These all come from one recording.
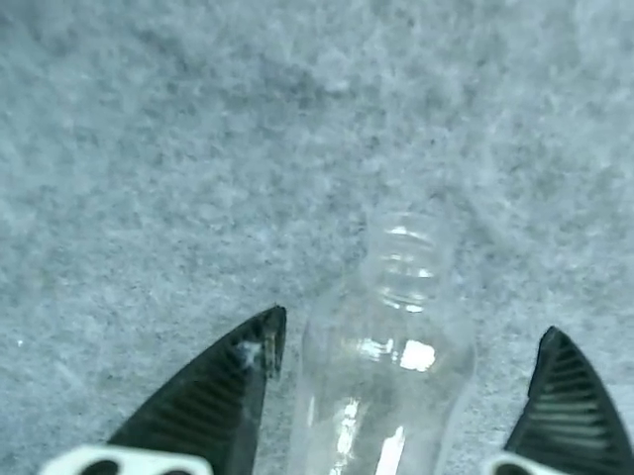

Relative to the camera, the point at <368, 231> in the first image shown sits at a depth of 116 millimeters.
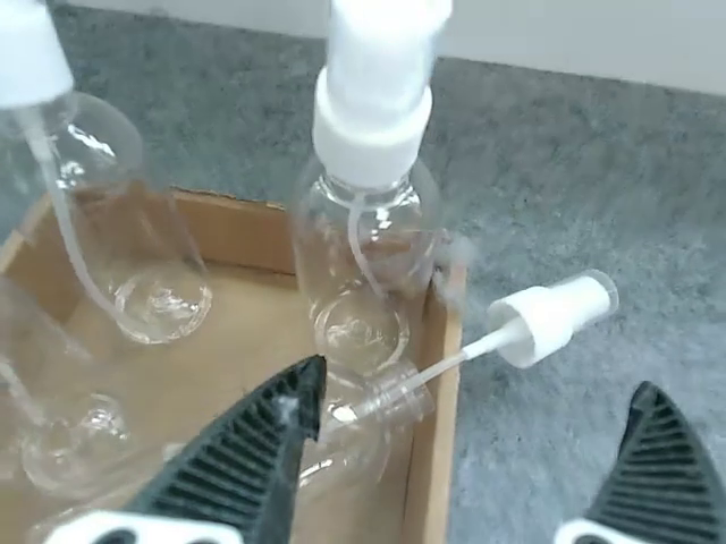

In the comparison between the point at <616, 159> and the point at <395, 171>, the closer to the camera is the point at <395, 171>.
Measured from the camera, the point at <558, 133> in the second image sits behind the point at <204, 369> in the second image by 78 millimeters.
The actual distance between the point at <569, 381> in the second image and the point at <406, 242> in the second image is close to 106 millimeters.
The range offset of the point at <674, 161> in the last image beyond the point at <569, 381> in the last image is 66 millimeters.
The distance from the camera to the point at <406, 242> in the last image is 131 millimeters.
